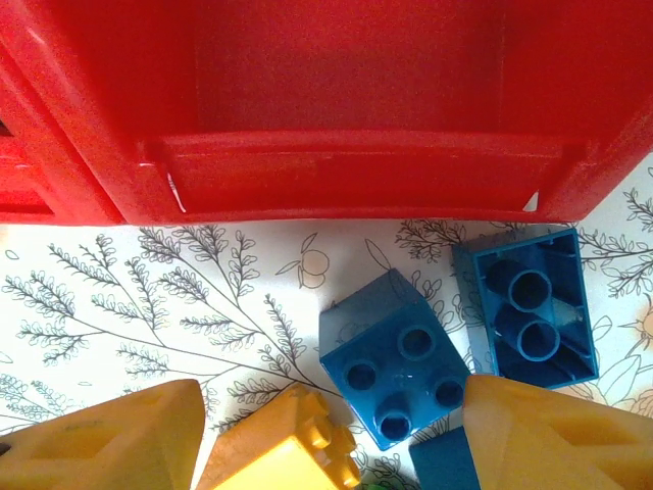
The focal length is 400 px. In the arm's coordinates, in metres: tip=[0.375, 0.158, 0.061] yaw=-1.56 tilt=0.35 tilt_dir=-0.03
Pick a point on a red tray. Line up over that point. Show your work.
Red tray: at (205, 109)
Spot straight below the gripper: (333, 382)
Offset right in the image ≈ -0.038 m
Offset up in the image ≈ 0.075 m
Image right, in the arm's axes = (cos(yaw), sin(yaw)) = (cos(-1.56), sin(-1.56)) = (0.011, -1.000)
Image up, in the arm's axes = (-sin(yaw), cos(yaw)) = (1.000, 0.011)
Move = offset right × image right + offset up × image up = -0.038 × (0.011, -1.000) + 0.075 × (1.000, 0.011) = (0.075, 0.039) m
Goal = tip + move = (0.375, 0.158) + (0.075, 0.039) = (0.450, 0.197) m
Length of the move = √(0.075² + 0.039²) = 0.085 m
Lined up before moving (within 0.02 m)? 0.085 ≥ 0.02, so no
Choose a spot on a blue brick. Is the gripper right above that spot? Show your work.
Blue brick: at (389, 356)
Spot straight below the gripper: (333, 382)
Offset right in the image ≈ 0.015 m
Offset up in the image ≈ 0.006 m
Image right, in the arm's axes = (cos(yaw), sin(yaw)) = (cos(-1.56), sin(-1.56)) = (0.011, -1.000)
Image up, in the arm's axes = (-sin(yaw), cos(yaw)) = (1.000, 0.011)
Move = offset right × image right + offset up × image up = 0.015 × (0.011, -1.000) + 0.006 × (1.000, 0.011) = (0.006, -0.015) m
Goal = tip + move = (0.375, 0.158) + (0.006, -0.015) = (0.381, 0.143) m
Length of the move = √(0.006² + (-0.015)²) = 0.016 m
Lined up (within 0.02 m)? 0.016 < 0.02, so yes
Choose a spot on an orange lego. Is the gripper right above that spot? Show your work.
Orange lego: at (287, 448)
Spot straight below the gripper: (333, 382)
Offset right in the image ≈ -0.013 m
Offset up in the image ≈ -0.024 m
Image right, in the arm's axes = (cos(yaw), sin(yaw)) = (cos(-1.56), sin(-1.56)) = (0.011, -1.000)
Image up, in the arm's axes = (-sin(yaw), cos(yaw)) = (1.000, 0.011)
Move = offset right × image right + offset up × image up = -0.013 × (0.011, -1.000) + (-0.024) × (1.000, 0.011) = (-0.024, 0.013) m
Goal = tip + move = (0.375, 0.158) + (-0.024, 0.013) = (0.351, 0.171) m
Length of the move = √((-0.024)² + 0.013²) = 0.027 m
Lined up (within 0.02 m)? 0.027 ≥ 0.02, so no
